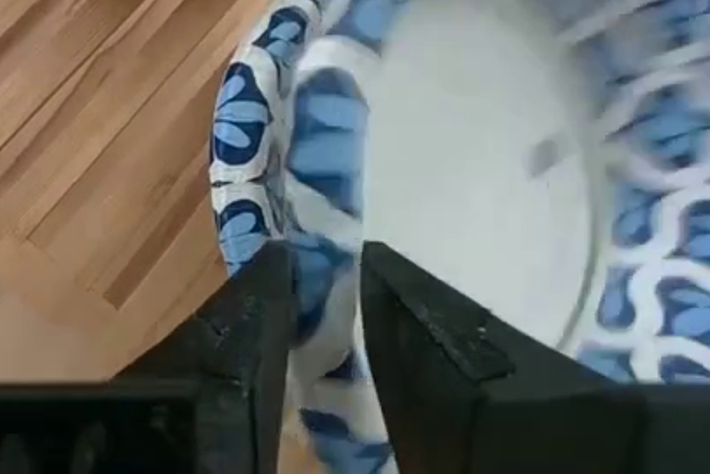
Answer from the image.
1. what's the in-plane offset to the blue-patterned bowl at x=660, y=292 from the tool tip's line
For a straight-on approach to the blue-patterned bowl at x=660, y=292, shift the end effector 118 mm to the right and 48 mm down.
